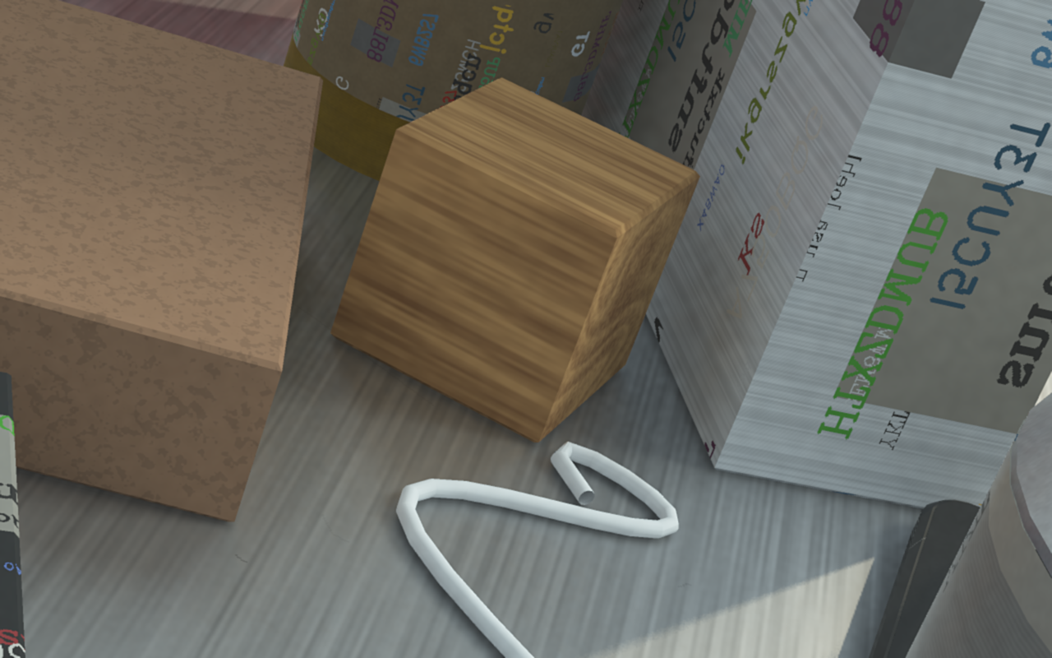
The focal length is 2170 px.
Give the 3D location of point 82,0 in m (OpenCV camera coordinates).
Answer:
(-0.100, -0.074, 0.491)

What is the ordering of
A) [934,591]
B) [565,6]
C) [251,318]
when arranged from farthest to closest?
[565,6] > [934,591] > [251,318]

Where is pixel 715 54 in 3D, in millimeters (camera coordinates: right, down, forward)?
(38, -54, 431)

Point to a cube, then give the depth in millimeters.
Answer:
(512, 255), 370 millimeters

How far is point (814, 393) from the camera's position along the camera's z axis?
388 millimetres

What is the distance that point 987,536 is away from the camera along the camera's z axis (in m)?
0.15

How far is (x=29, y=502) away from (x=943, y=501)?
167 mm

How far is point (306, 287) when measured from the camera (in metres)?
0.40

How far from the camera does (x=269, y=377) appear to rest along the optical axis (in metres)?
0.32

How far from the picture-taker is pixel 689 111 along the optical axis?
1.441 ft

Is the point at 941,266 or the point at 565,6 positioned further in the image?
the point at 565,6

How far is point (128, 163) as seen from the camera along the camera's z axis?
1.176ft

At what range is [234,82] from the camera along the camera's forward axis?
1.320ft

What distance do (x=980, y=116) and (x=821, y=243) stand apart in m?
0.03

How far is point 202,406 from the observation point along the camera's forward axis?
1.045 ft

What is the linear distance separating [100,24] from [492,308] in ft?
0.32

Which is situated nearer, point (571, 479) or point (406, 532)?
point (406, 532)

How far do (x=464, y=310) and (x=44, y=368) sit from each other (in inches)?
3.40
